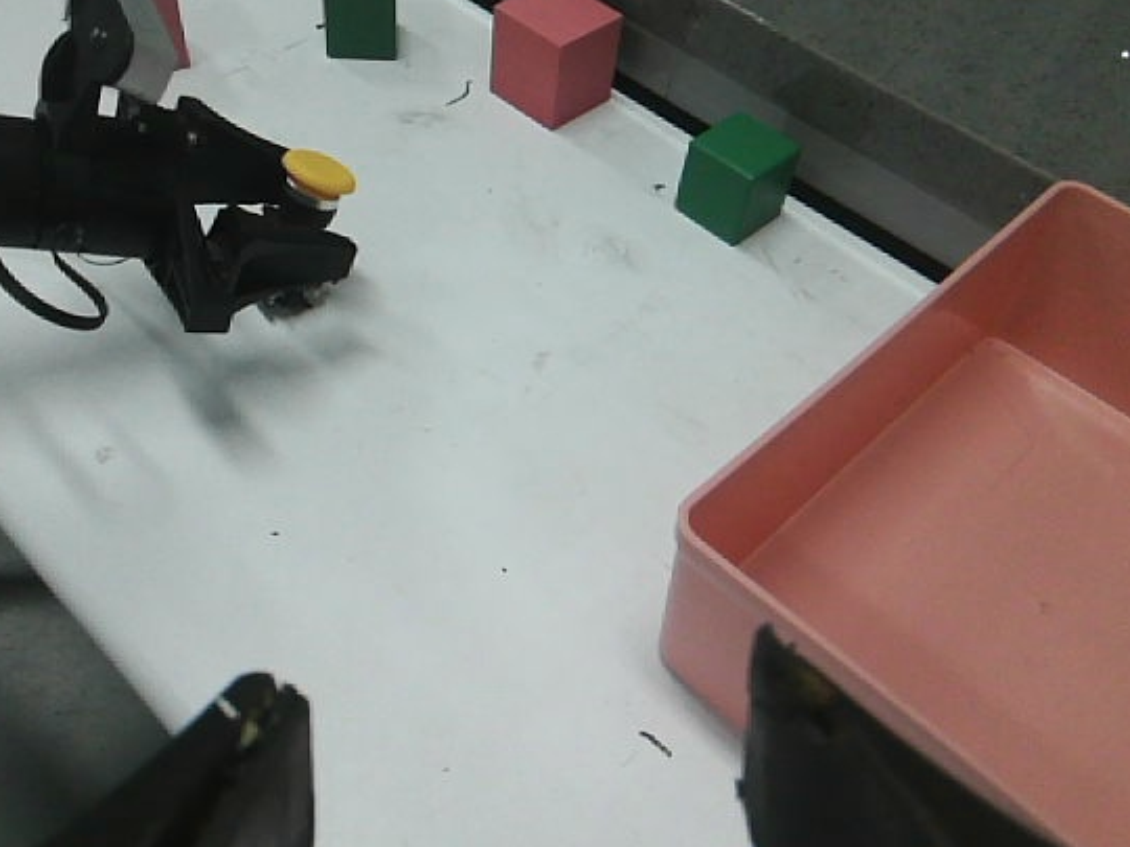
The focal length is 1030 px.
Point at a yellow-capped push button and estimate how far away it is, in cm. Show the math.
Position in the image: (310, 170)
Edge pixels: (283, 157), (353, 192)
Span in the image = sqrt((353 - 283)^2 + (192 - 157)^2) = 78 px
True span: about 3.7 cm
Depth = focal length * true span / span in the image = 1030 * 3.7 / 78 = 48.9 cm
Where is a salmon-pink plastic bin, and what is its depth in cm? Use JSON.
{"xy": [953, 525], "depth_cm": 50.0}
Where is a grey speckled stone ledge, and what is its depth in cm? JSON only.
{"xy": [938, 101], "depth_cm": 56.3}
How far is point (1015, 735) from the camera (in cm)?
43.7
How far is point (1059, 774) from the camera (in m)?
0.428
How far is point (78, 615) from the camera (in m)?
0.452
